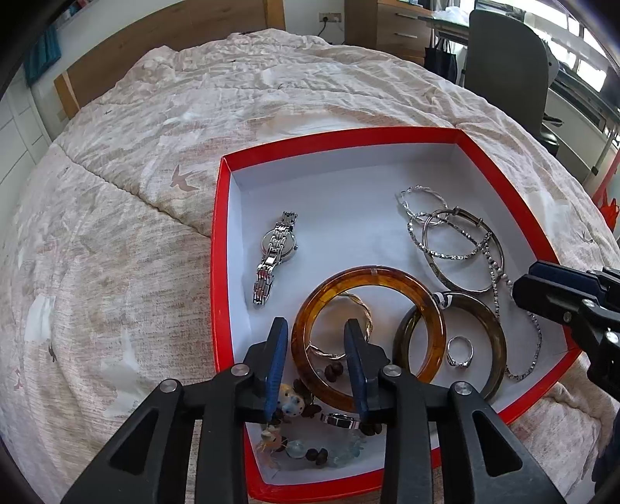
- distance camera to point (445,391): 65 mm
- point (174,175) depth from viewpoint: 188 mm
- point (207,123) observed depth: 259 mm
- point (174,175)–point (184,191) distance: 33 mm
- point (207,96) depth (from camera): 340 mm
- point (161,434) camera distance: 43 mm
